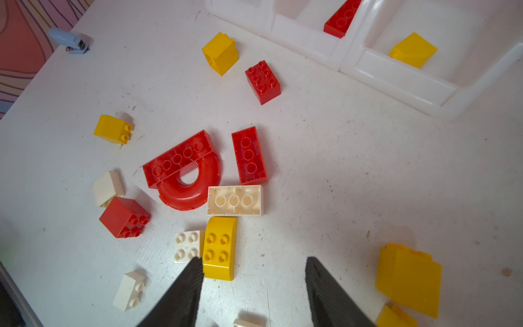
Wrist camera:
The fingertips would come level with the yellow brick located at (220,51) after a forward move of 246 millimetres.
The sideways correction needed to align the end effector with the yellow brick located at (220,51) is 49 millimetres to the left.
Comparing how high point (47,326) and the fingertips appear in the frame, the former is lower.
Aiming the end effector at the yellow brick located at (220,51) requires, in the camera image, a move up.
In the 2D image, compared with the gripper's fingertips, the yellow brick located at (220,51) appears higher.
